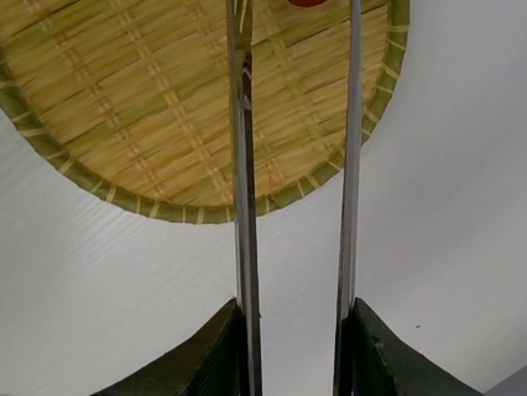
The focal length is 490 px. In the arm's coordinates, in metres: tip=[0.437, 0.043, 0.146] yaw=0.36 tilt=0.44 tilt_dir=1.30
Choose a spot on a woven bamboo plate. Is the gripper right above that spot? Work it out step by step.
Woven bamboo plate: pixel (97, 38)
Going straight down, the gripper lands at: (237, 175)
Offset right in the image ~ -0.055 m
Offset up in the image ~ 0.064 m
Image right, in the arm's axes = (cos(yaw), sin(yaw)) = (cos(0.36), sin(0.36)) = (0.936, 0.352)
Image up, in the arm's axes = (-sin(yaw), cos(yaw)) = (-0.352, 0.936)
Move = offset right * image right + offset up * image up = -0.055 * (0.936, 0.352) + 0.064 * (-0.352, 0.936) = (-0.074, 0.041) m
Goal = tip + move = (0.437, 0.043) + (-0.074, 0.041) = (0.363, 0.084) m
Length of the move = sqrt((-0.074)**2 + 0.041**2) = 0.085 m
Lined up (within 0.02 m)? 0.085 >= 0.02, so no
